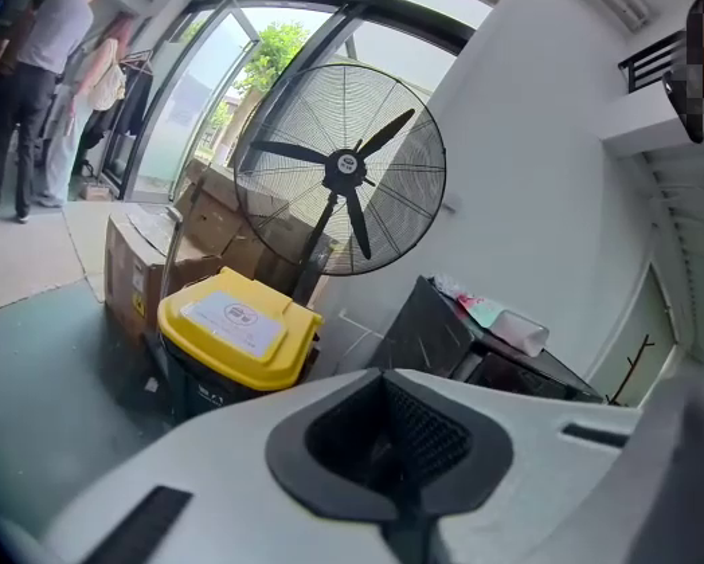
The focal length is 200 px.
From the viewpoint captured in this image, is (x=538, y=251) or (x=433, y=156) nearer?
(x=433, y=156)

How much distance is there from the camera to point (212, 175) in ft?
2.778

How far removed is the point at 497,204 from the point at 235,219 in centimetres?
133.2

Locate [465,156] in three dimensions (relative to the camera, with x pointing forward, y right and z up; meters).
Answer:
(0.843, 0.576, 0.661)

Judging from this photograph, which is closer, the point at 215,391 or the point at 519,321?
the point at 519,321

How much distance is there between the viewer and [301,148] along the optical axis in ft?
2.011

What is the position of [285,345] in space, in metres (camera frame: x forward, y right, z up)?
(0.510, -0.173, -0.164)

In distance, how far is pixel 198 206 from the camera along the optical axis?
88.6 cm

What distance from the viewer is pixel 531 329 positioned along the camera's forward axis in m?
0.325

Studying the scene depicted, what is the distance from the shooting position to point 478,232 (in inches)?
36.45

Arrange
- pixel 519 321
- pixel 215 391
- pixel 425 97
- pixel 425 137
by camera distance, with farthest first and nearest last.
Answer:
pixel 425 97 → pixel 425 137 → pixel 215 391 → pixel 519 321

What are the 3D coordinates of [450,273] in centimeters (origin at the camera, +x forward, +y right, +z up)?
(99.8, 52.5, 4.5)

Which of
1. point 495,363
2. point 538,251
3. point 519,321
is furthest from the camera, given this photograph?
point 538,251

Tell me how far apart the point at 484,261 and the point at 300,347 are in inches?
39.19

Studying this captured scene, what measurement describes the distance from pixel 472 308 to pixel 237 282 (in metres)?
0.702

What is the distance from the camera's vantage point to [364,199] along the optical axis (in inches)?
28.38

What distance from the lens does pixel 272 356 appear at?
1.458ft

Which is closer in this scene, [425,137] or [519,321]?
[519,321]

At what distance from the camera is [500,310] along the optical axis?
13.42 inches

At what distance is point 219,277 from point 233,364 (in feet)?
1.117

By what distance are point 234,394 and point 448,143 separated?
1.299m

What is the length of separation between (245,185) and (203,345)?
20.56 inches

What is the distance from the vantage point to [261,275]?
4.495 ft
